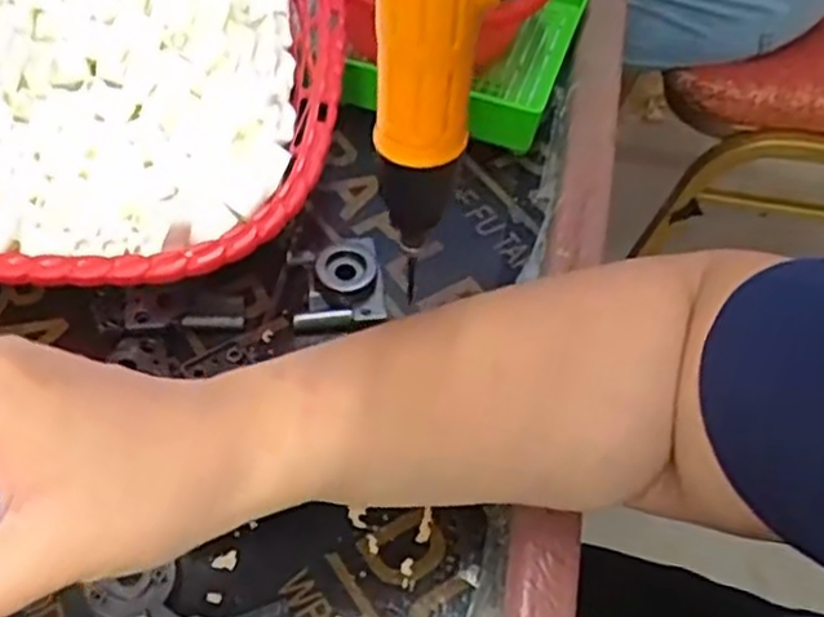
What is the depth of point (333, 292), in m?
0.447
